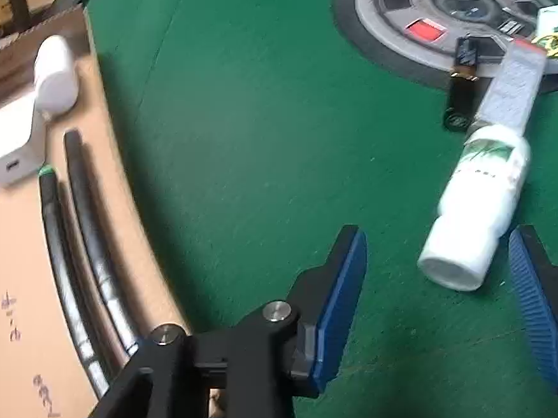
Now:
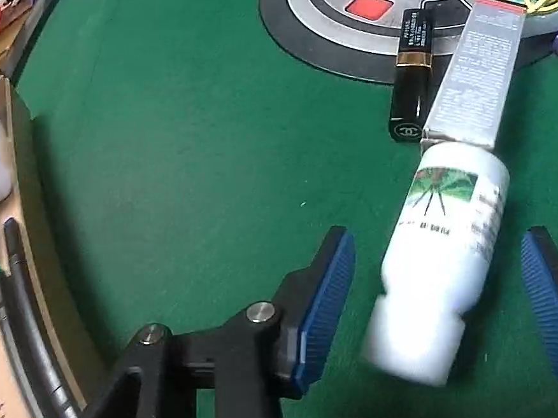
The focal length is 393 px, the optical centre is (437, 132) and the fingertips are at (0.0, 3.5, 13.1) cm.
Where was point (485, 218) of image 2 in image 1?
[516, 176]
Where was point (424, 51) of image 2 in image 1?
[473, 69]
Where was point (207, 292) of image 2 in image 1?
[277, 217]
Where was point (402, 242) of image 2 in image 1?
[460, 182]
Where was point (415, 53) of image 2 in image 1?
[466, 69]
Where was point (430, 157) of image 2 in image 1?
[481, 133]
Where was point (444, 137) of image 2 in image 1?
[491, 123]
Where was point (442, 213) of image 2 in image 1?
[490, 165]
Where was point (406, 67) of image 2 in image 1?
[458, 77]
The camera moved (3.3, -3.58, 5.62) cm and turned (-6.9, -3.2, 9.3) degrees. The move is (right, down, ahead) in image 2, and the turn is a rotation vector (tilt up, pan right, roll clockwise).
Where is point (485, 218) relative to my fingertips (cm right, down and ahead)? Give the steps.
Match in image 1: (516, 176)
Lens distortion: small
Without the rotation = (516, 176) rotated by (6.9, 3.2, -9.3) degrees = (541, 114)
Shift in y = 114 - 218 = -104 px
Pixels from centre = 114 - 132 = -18 px
Depth = (focal length * move down - pixels from centre * move ahead) / shift = (393 * (-3.58) - (-18) * 5.62) / (-104) = (-1406.94 - (-101.16)) / (-104) = -1305.78 / (-104) = 12.6 cm
Right of the camera = (x - centre x) * depth / focal length = (485 - 437) * 12.6 / 393 = 1.5 cm
Down from the camera = (y - centre y) * depth / focal length = (218 - 132) * 12.6 / 393 = 2.8 cm
Offset = (right, down, depth) - fingertips = (1.5, 2.8, 12.6) - (0.0, 3.5, 13.1) = (1.5, -0.7, -0.5) cm
If I closed now, would that point be between the fingertips? yes
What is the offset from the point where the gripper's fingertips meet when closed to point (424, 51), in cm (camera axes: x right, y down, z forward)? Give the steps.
Match in image 1: (473, 69)
Lens distortion: small
Without the rotation = (473, 69) rotated by (6.9, 3.2, -9.3) degrees = (482, 12)
Shift in x = 482 - 424 = 58 px
Pixels from centre = 482 - 437 = 45 px
Depth = (focal length * move right - pixels from centre * move ahead) / shift = (393 * 3.3 - 45 * 5.62) / 58 = (1296.9 - 252.9) / 58 = 1044 / 58 = 18.0 cm
Right of the camera = (x - centre x) * depth / focal length = (424 - 437) * 18.0 / 393 = -0.6 cm
Down from the camera = (y - centre y) * depth / focal length = (51 - 132) * 18.0 / 393 = -3.7 cm
Offset = (right, down, depth) - fingertips = (-0.6, -3.7, 18.0) - (0.0, 3.5, 13.1) = (-0.6, -7.2, 4.9) cm
If I closed now, would that point be between the fingertips? no
